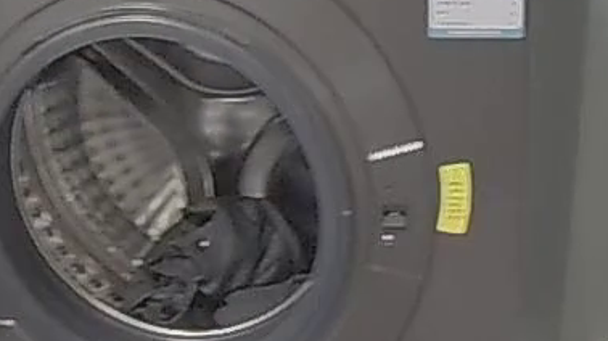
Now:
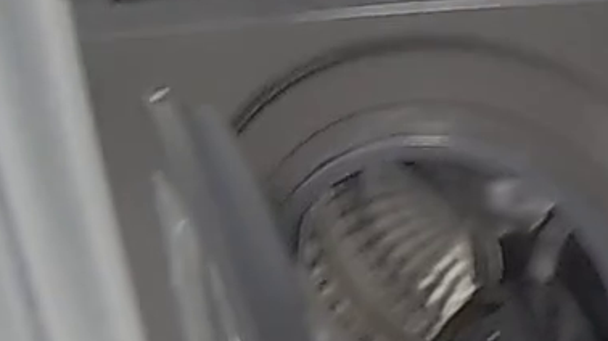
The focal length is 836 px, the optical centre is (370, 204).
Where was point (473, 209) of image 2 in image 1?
[187, 137]
